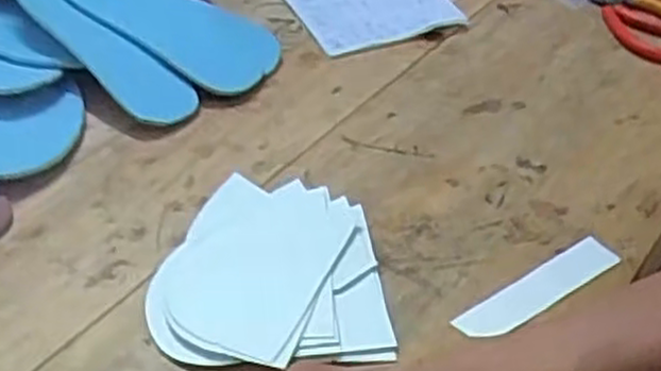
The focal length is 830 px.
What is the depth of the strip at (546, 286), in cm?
49.0
